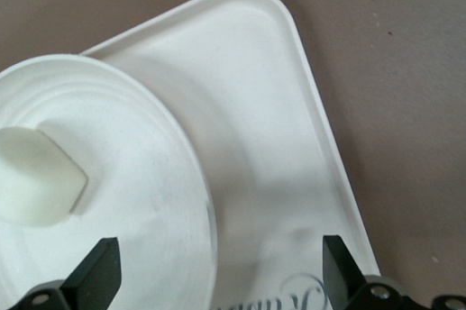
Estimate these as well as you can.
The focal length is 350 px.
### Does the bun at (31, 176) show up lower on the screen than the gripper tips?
No.

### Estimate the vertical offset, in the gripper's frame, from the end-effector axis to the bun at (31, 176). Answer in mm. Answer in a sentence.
For the arm to point straight at the bun at (31, 176), its up/down shift in the end effector's frame is 23 mm up.

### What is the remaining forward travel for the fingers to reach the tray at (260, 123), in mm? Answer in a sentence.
Projected onto the approach axis, the distance from the fingertips to the tray at (260, 123) comes to 28 mm.

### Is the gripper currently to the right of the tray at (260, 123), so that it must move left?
No

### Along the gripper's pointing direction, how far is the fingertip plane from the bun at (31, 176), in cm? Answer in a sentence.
Measured along the approach axis, the fingertips are short of the bun at (31, 176) by 3.3 cm.

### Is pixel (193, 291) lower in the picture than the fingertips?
Yes.

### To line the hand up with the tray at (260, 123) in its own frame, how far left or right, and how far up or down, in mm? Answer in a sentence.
The sideways and vertical offset from the gripper's axis to the tray at (260, 123) is 20 mm to the right and 53 mm up.

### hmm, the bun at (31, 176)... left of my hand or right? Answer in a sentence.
With the gripper as reference, the bun at (31, 176) sits to the left.

